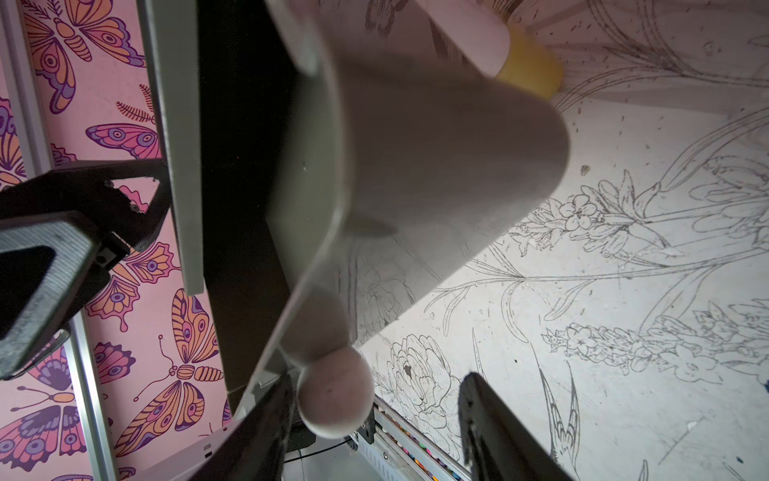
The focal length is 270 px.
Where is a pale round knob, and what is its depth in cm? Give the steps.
Position in the image: (351, 396)
Edges: (300, 413), (372, 377)
Span in pixels = sqrt((372 - 300)^2 + (413 - 377)^2) = 80 px
Real span: about 2.5 cm
Depth = focal length * real span / span in pixels = 270 * 2.5 / 80 = 8.4 cm
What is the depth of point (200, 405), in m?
0.65
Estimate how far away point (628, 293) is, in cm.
16.9
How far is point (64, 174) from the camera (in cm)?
16.7
